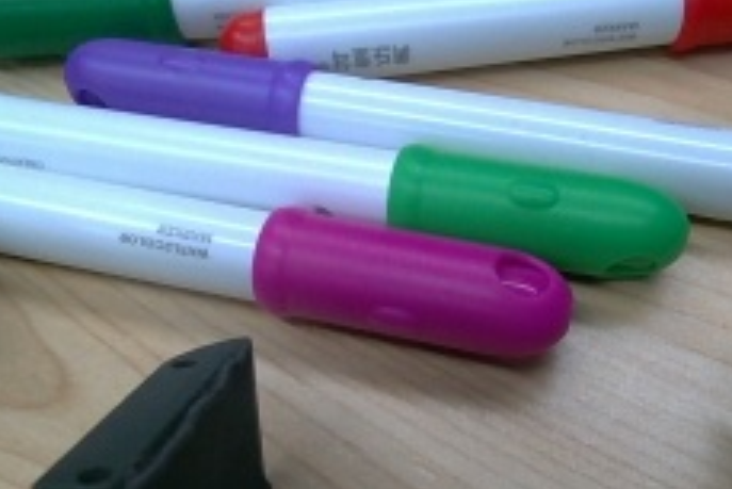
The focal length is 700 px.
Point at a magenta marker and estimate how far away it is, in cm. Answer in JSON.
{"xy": [458, 295], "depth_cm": 10.1}
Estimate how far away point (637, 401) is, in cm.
11.1
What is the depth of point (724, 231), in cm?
12.7
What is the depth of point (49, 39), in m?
0.14
